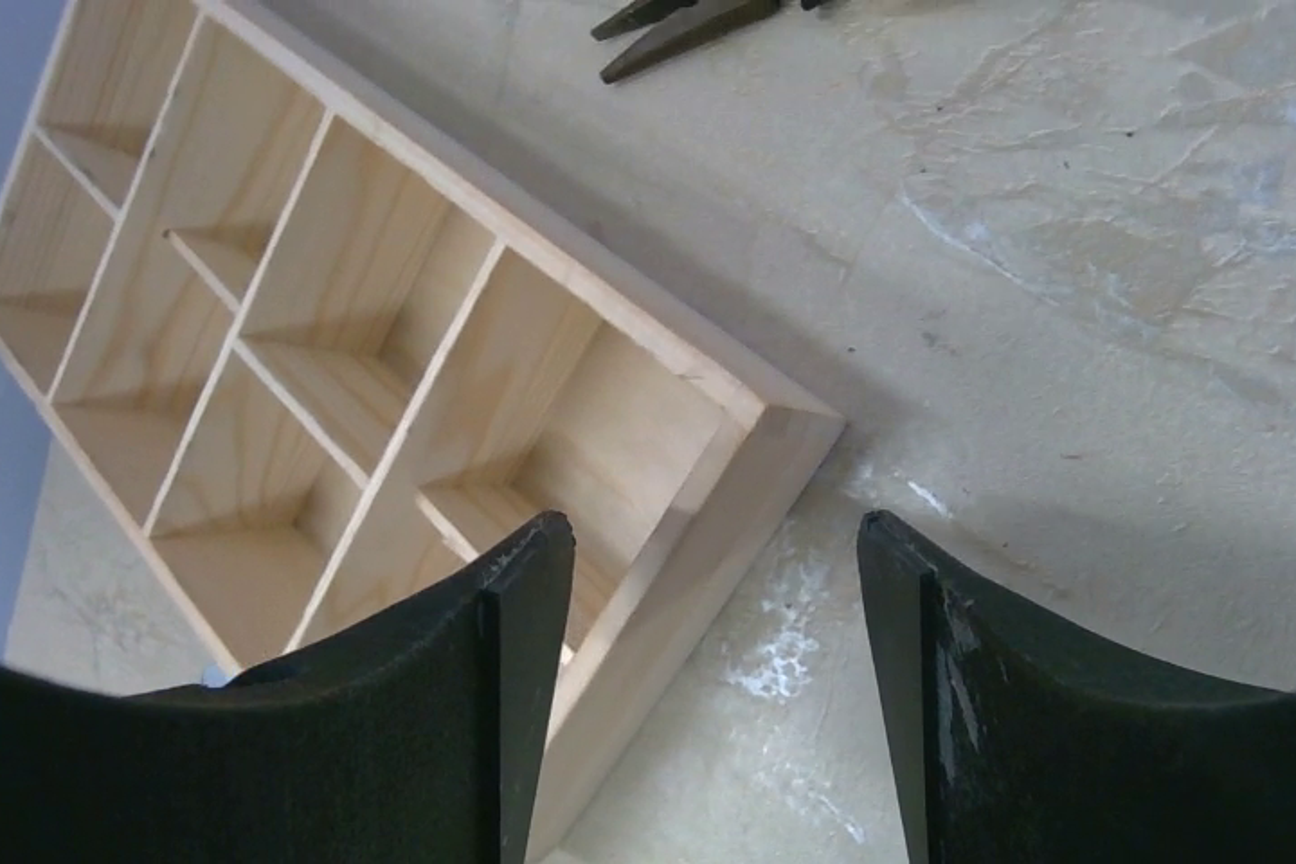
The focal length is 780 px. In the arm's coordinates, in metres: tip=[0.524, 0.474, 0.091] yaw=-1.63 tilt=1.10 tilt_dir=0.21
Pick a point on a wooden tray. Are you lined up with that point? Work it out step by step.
Wooden tray: at (344, 364)
Going straight down, the gripper lands at: (813, 531)
Gap right in the picture ≈ -0.146 m
Gap up in the picture ≈ 0.052 m
Picture right, in the arm's axes = (cos(yaw), sin(yaw)) = (cos(-1.63), sin(-1.63)) = (-0.059, -0.998)
Picture up, in the arm's axes = (-sin(yaw), cos(yaw)) = (0.998, -0.059)
Move = gap right × picture right + gap up × picture up = -0.146 × (-0.059, -0.998) + 0.052 × (0.998, -0.059) = (0.061, 0.143) m
New position = tip + move = (0.524, 0.474) + (0.061, 0.143) = (0.585, 0.617) m
Distance to move = √(0.061² + 0.143²) = 0.155 m
Lined up (within 0.02 m)? 0.155 ≥ 0.02, so no
